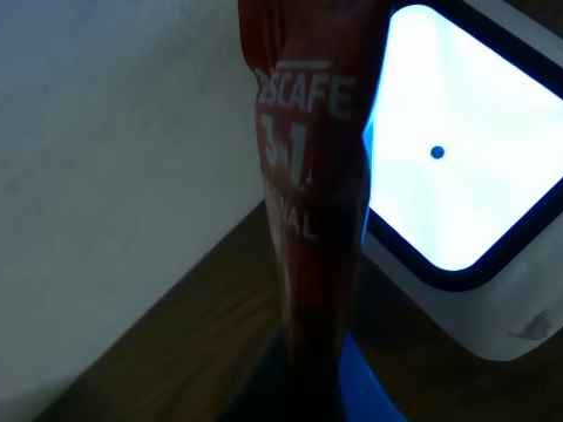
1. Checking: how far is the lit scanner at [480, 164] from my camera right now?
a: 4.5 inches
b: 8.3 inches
a: 4.5 inches
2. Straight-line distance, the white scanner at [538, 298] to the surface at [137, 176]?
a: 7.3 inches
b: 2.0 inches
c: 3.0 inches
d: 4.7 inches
a: 7.3 inches
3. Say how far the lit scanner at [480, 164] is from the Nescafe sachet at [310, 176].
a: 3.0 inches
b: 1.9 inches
a: 3.0 inches
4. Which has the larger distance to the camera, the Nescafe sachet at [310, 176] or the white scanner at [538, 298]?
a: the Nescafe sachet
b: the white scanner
b: the white scanner
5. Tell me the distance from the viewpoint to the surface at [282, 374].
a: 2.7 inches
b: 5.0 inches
a: 2.7 inches
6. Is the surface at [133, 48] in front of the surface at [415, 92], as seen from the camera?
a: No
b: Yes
a: No
